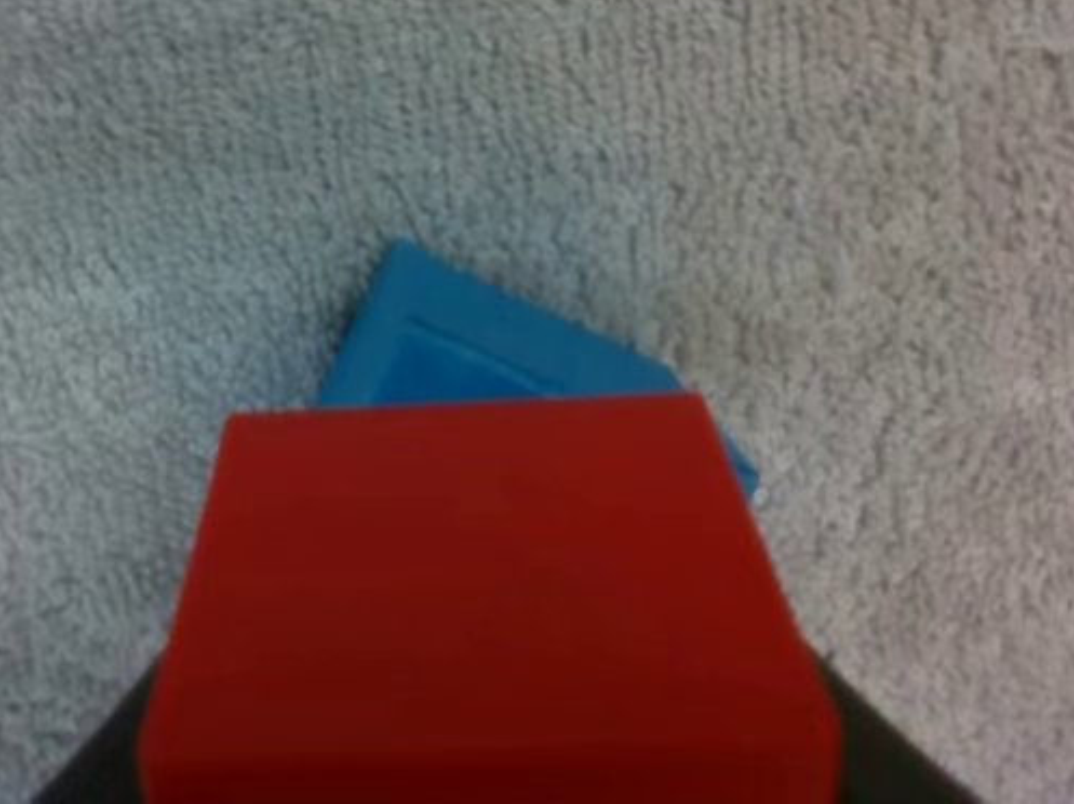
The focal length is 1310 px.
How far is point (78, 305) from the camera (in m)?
0.158
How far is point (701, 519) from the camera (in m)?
0.105
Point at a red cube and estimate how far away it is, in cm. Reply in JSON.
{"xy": [504, 604], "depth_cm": 9.5}
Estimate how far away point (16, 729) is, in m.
0.175
